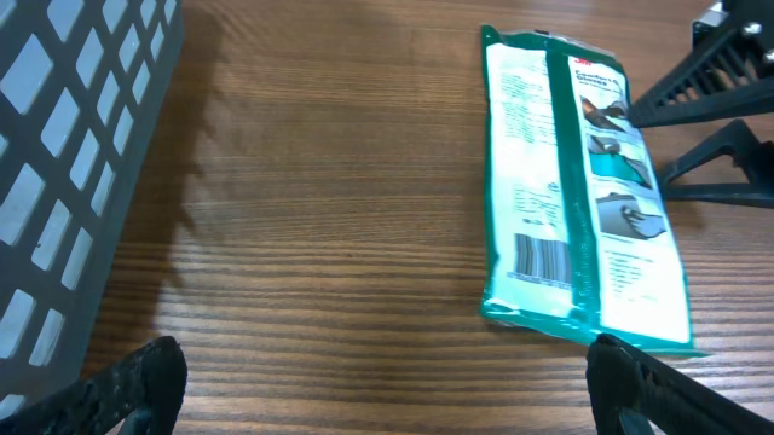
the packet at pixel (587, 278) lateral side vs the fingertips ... right
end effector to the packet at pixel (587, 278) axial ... 12.6cm
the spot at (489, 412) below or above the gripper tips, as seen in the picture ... below
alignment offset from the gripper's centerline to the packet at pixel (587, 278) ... right 12.0cm, down 6.5cm
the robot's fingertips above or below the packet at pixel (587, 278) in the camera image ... below
